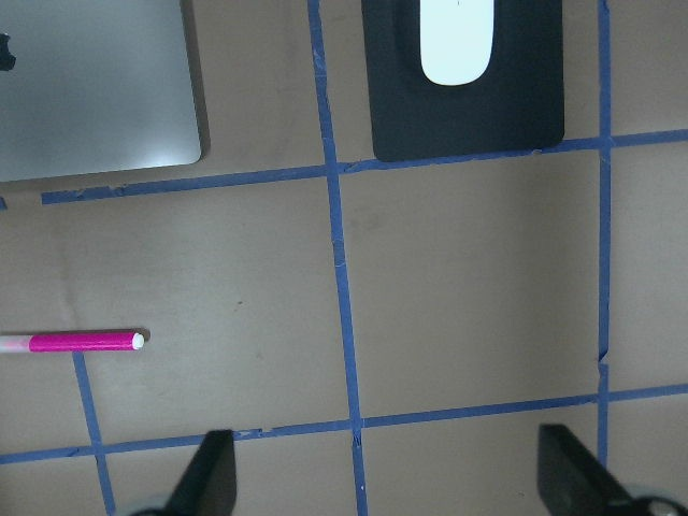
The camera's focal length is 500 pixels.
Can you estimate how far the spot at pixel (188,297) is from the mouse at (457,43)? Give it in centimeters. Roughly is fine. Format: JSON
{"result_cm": 31}
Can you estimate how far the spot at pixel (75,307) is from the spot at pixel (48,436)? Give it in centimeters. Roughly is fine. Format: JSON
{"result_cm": 13}
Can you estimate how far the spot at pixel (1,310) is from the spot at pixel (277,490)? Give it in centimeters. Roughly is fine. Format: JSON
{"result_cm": 31}
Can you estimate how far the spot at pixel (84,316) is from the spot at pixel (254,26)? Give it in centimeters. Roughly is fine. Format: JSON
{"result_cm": 29}
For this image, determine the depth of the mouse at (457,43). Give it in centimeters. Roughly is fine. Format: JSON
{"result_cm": 40}
